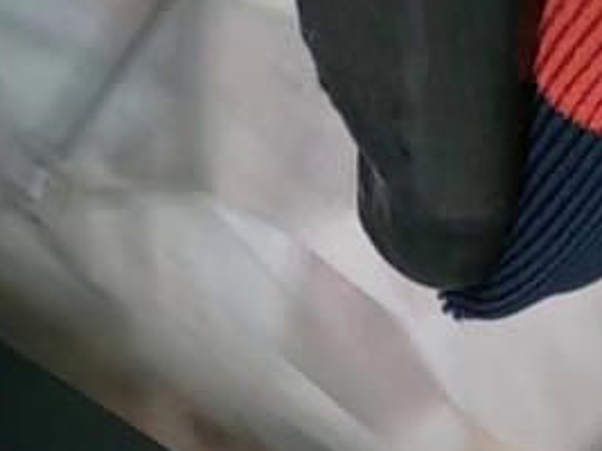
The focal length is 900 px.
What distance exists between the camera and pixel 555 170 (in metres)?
0.07

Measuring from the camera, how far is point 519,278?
0.08m

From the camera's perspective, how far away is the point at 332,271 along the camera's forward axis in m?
1.18

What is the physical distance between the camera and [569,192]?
0.07m

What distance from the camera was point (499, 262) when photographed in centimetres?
7.8

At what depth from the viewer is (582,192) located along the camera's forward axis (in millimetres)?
68

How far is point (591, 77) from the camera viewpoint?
6.1 centimetres

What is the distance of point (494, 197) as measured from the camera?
0.07 metres

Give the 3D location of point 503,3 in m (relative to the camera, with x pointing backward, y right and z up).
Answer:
(-0.061, 0.014, 0.015)

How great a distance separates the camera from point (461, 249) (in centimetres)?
7.6
